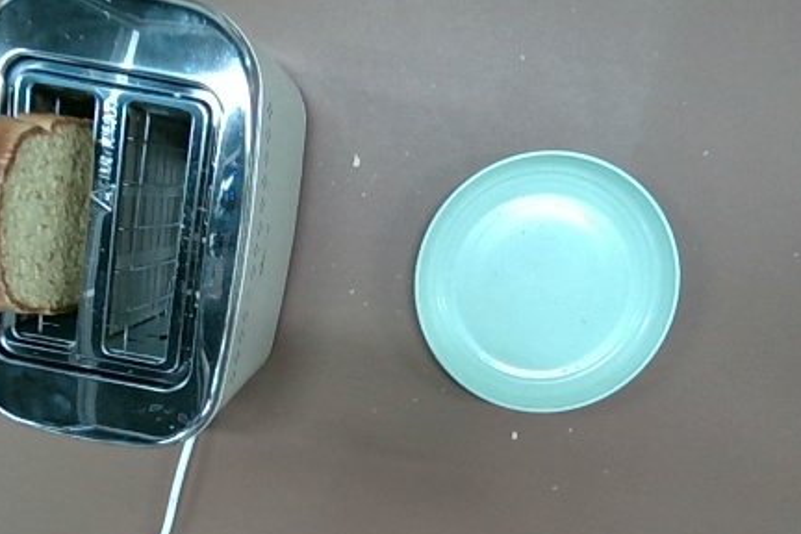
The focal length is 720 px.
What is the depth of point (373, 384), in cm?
59.0
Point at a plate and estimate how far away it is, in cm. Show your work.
Pixel: (547, 280)
Endpoints: (416, 280), (679, 280)
Span in the image = 679 − 416 = 263 px
True span ≈ 19.9 cm
Depth = focal length × true span ÷ span in the image = 720 × 19.9 ÷ 263 = 54.5 cm
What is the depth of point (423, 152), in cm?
54.8
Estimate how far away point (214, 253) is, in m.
0.389
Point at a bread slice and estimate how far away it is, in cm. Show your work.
Pixel: (28, 188)
Endpoints: (20, 312), (34, 114)
Span in the image = √((34 − 20)² + (312 − 114)²) = 198 px
True span ≈ 10.1 cm
Depth = focal length × true span ÷ span in the image = 720 × 10.1 ÷ 198 = 36.7 cm
